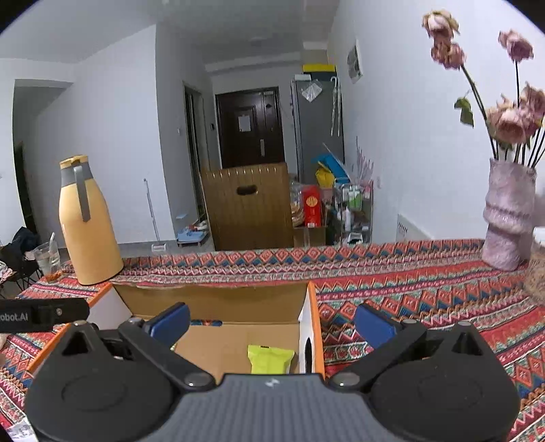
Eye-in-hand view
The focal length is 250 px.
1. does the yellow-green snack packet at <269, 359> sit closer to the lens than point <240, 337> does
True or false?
True
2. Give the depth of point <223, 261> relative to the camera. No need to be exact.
57 centimeters
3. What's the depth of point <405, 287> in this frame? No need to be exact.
40 centimeters
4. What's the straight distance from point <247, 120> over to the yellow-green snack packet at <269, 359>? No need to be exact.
472 centimeters
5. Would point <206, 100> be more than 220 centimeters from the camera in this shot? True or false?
True
